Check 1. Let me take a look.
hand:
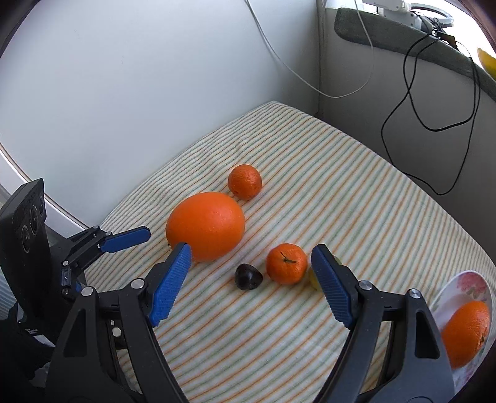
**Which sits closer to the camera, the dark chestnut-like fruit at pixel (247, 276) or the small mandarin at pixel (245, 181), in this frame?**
the dark chestnut-like fruit

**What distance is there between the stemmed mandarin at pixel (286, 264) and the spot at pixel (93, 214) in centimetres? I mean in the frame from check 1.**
~29.9cm

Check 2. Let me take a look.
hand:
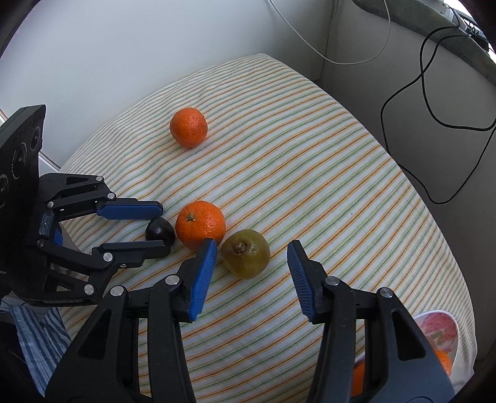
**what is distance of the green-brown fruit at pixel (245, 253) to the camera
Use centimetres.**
~11.6cm

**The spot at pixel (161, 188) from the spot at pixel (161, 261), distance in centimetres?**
~6.7cm

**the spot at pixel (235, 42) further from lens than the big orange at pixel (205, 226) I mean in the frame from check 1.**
yes

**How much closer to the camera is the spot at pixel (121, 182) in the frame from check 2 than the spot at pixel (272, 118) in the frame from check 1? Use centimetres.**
12.7cm

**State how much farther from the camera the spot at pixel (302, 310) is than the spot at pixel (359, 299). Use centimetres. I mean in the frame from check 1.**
~8.2cm

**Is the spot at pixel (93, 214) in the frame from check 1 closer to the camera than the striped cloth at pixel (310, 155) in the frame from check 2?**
no

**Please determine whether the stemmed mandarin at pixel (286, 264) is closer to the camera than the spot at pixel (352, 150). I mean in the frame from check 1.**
yes

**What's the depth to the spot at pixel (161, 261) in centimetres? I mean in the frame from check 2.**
~13.9cm

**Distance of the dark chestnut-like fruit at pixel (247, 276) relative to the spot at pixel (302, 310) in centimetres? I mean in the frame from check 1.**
~5.9cm

